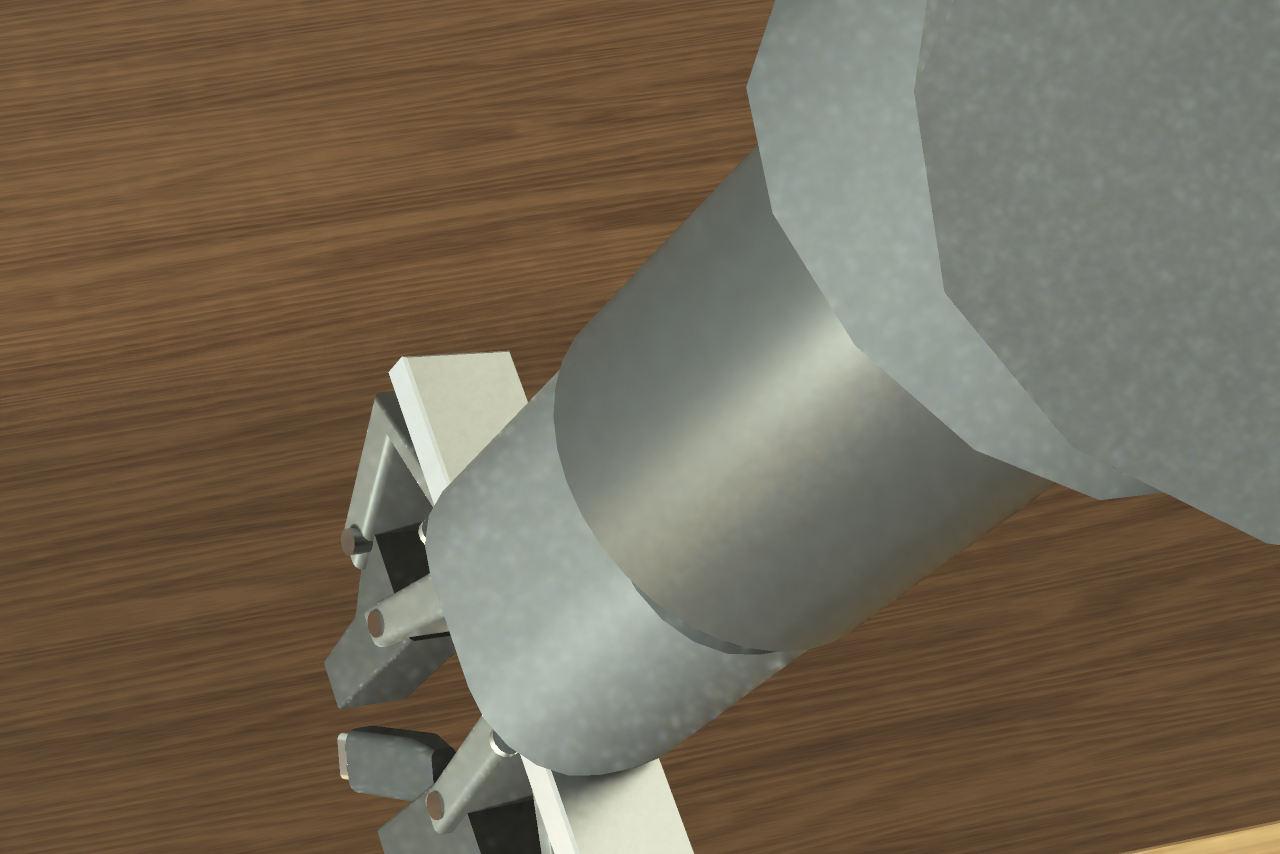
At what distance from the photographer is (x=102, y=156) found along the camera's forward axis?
2.06 m

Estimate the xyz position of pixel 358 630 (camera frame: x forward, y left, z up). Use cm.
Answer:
(37.7, 4.7, -3.4)

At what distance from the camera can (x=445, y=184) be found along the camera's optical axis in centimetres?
203.4

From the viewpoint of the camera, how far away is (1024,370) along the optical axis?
7.91 inches

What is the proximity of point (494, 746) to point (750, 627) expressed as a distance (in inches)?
2.23

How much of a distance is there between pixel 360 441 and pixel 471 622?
4.941 ft

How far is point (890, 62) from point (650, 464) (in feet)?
0.23

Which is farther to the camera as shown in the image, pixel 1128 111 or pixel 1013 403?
pixel 1013 403

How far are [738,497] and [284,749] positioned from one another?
138.5cm

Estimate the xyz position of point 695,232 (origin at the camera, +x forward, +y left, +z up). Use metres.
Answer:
(0.273, -0.007, 0.024)

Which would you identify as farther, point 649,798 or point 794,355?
point 649,798

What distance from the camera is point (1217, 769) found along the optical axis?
1603 millimetres

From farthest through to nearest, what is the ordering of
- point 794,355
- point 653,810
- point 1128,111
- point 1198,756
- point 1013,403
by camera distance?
point 1198,756 > point 653,810 > point 794,355 > point 1013,403 > point 1128,111

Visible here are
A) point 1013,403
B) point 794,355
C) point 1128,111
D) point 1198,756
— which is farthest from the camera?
point 1198,756

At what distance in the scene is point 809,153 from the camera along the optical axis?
0.768ft

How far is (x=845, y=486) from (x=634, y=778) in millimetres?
91

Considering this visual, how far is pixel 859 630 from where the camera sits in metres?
1.69

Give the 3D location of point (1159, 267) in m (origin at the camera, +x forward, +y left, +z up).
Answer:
(0.190, -0.044, 0.013)

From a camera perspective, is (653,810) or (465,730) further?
(465,730)

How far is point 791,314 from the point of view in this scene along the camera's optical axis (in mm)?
253

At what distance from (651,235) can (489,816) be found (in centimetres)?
164.9

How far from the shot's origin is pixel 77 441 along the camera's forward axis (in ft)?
5.96

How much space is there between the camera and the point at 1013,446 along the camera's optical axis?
236mm
